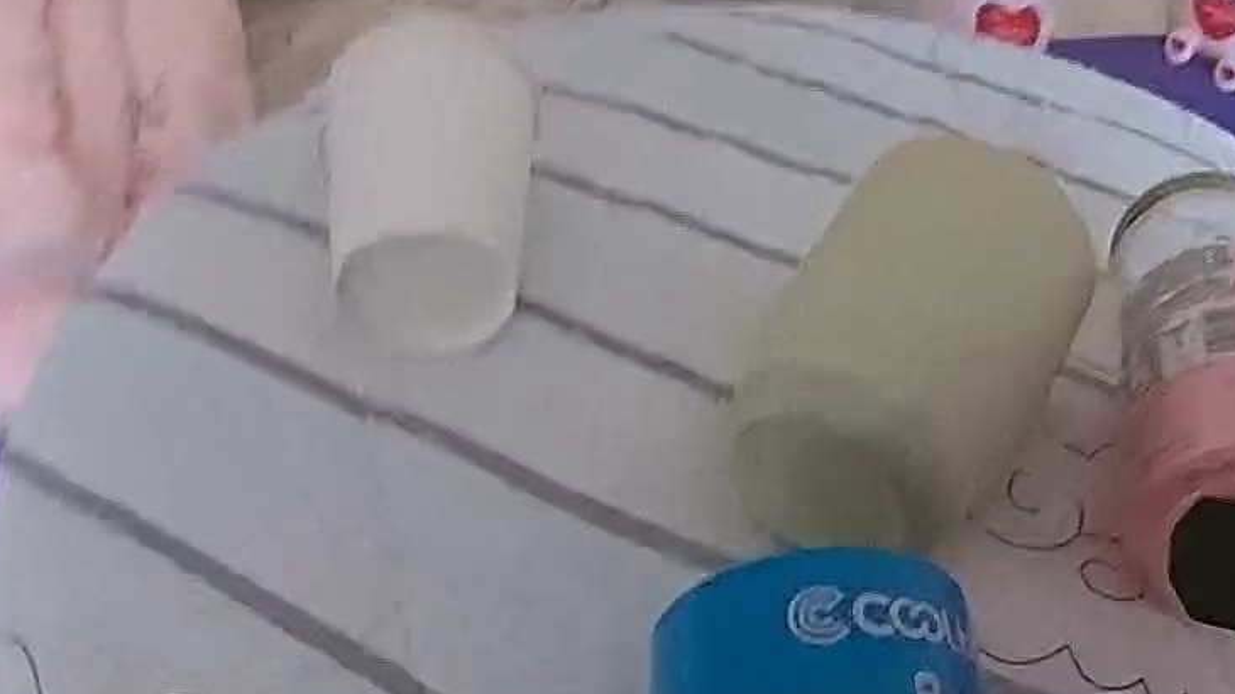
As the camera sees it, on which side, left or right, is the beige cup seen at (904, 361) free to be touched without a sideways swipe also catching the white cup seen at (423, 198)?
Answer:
right
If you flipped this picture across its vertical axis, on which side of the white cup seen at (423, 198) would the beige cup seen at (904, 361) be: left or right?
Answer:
left
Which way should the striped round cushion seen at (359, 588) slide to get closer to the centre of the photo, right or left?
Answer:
right
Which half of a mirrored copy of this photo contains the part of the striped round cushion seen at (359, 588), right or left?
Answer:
right
